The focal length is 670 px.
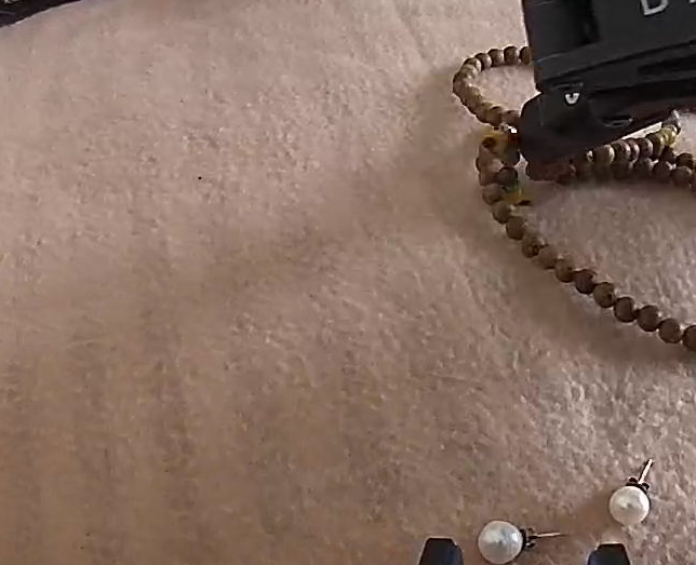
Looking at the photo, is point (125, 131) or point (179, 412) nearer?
point (179, 412)

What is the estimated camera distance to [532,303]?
166 mm

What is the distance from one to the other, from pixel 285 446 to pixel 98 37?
8.78 inches

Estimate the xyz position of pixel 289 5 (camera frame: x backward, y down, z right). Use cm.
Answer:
(-27.7, -12.2, -3.1)

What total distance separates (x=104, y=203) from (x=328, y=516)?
4.92 inches

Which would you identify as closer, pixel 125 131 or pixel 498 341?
pixel 498 341

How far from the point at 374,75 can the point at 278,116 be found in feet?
0.130

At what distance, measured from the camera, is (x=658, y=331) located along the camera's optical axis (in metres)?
0.154

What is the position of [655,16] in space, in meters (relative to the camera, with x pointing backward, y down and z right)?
(-0.089, -0.043, 0.044)

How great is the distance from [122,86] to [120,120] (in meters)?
0.024

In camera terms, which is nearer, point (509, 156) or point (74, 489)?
point (74, 489)

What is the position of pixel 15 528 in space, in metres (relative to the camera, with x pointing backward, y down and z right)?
(-0.137, 0.052, -0.082)

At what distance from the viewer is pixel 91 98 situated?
9.55 inches

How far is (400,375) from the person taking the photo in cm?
15.5

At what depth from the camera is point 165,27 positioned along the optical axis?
0.898ft

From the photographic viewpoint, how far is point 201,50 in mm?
257

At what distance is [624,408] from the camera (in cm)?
14.4

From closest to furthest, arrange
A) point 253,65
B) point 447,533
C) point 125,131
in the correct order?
point 447,533
point 125,131
point 253,65

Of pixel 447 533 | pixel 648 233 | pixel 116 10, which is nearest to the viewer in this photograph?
pixel 447 533

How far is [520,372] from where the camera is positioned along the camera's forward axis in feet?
0.502

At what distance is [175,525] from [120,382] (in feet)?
0.134

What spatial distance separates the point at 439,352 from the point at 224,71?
0.148 m

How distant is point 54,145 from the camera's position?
226mm
